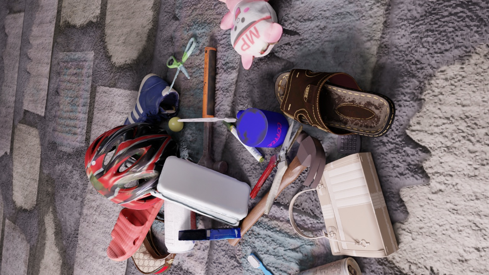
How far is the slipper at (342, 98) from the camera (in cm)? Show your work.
Opposite edges: (276, 96), (395, 107)
Physical size across the view ≈ 22.6 cm
Apparent size = √((395 − 276)² + (107 − 96)²) = 120 px
Focal length ≈ 350 px
Depth = focal length × physical size / apparent size = 350 × 22.6 / 120 = 65.9 cm
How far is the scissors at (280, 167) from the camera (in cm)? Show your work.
Opposite edges: (300, 125), (263, 213)
Physical size across the view ≈ 19.8 cm
Apparent size = √((300 − 263)² + (213 − 125)²) = 95 px
Depth = focal length × physical size / apparent size = 350 × 19.8 / 95 = 72.9 cm
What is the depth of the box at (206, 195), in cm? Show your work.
Opposite edges: (159, 175), (247, 209)
Physical size across the view ≈ 21.5 cm
Apparent size = √((247 − 159)² + (209 − 175)²) = 94 px
Depth = focal length × physical size / apparent size = 350 × 21.5 / 94 = 80.1 cm
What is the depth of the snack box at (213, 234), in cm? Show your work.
Opposite edges: (178, 236), (240, 232)
Physical size across the view ≈ 14.4 cm
Apparent size = √((240 − 178)² + (236 − 232)²) = 62 px
Depth = focal length × physical size / apparent size = 350 × 14.4 / 62 = 81.3 cm
